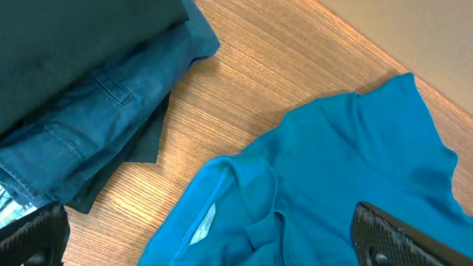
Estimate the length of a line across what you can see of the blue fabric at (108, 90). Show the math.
True size ≈ 22.5 cm
Opposite edges: (10, 194), (193, 2)
Size in pixels = √((193 − 10)² + (194 − 2)²) = 265 px
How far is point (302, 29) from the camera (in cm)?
41.9
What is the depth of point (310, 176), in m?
0.37
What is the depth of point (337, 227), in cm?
36.7
